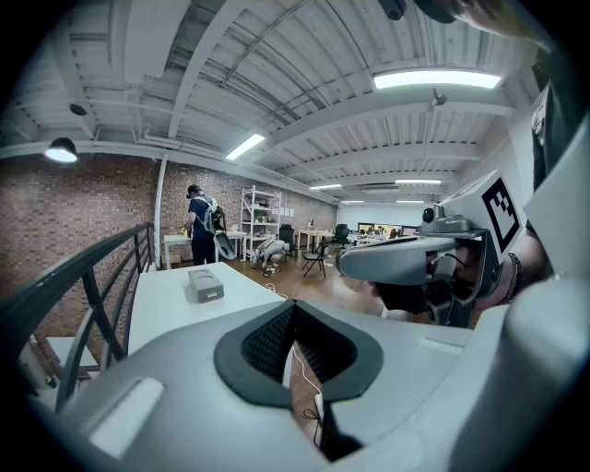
The surface at 380,212: how much farther than the surface at 193,187? Answer in cm. Roughly is fine. Say it as you would aloud. three hundred sixty-eight centimetres
How far is the surface at 193,187 to the surface at 380,212? Answer in cm. Roughly is fine. Say it as you would aloud. six hundred thirty-three centimetres
Depth of the surface at 325,117 from the viewer? Answer in cm. Roughly is fine. Say it as you would aloud. one hundred seventy-three centimetres
Okay, how far behind the surface at 395,159 does the surface at 274,195 sit? Answer in cm. Roughly is fine. Say it as you would aloud. one hundred thirty-six centimetres
Camera-to-surface at 271,216 range? Answer in cm. Roughly is fine. Say it as you would aloud. four hundred thirty-nine centimetres
Estimate the true distance between the surface at 325,117 and the surface at 395,159. Answer in cm. Roughly is fine. Say it as you would aloud. two hundred centimetres
